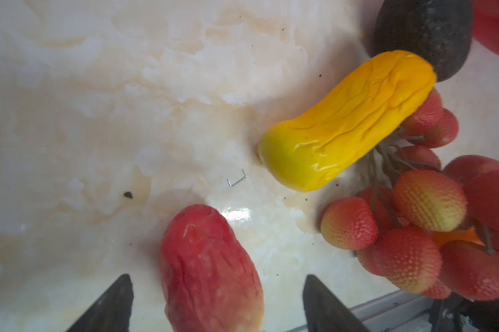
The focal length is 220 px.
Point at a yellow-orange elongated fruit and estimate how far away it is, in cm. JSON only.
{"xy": [311, 146], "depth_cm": 11.6}
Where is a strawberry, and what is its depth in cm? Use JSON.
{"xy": [348, 226], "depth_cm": 16.0}
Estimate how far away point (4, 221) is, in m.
0.097
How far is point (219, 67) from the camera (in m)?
0.128
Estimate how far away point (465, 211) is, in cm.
14.2
